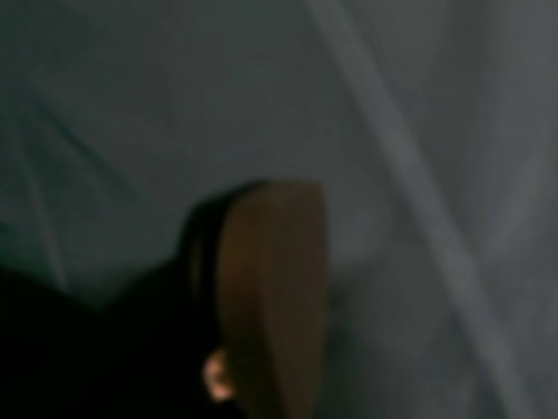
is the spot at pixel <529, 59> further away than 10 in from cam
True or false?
False

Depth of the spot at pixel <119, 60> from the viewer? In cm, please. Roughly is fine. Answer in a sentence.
The depth of the spot at pixel <119, 60> is 28 cm.

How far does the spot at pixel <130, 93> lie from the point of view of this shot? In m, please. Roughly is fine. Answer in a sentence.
Seen from the camera, the spot at pixel <130, 93> lies at a depth of 0.27 m.

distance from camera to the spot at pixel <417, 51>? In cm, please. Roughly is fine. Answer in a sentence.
The z-distance from the camera to the spot at pixel <417, 51> is 20 cm.

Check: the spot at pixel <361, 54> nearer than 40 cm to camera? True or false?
True

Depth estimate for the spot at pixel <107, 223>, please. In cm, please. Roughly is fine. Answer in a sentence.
The estimated depth of the spot at pixel <107, 223> from the camera is 26 cm.

